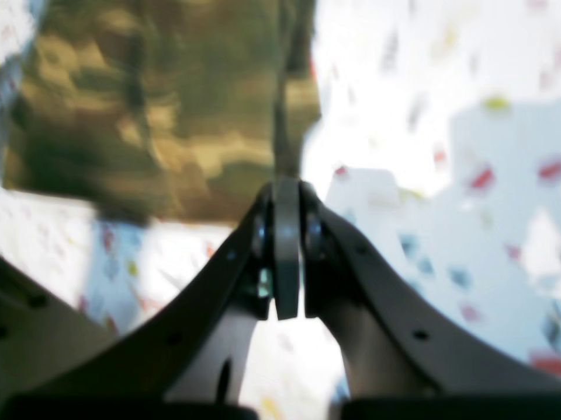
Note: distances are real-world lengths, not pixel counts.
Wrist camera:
Going straight from pixel 362,220 to pixel 473,51 covers 0.086 m.
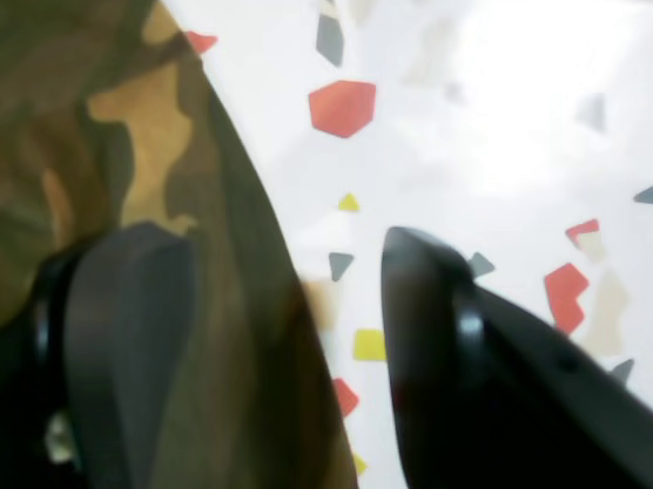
Going straight from pixel 276,126 to pixel 537,163 covers 0.056 m.
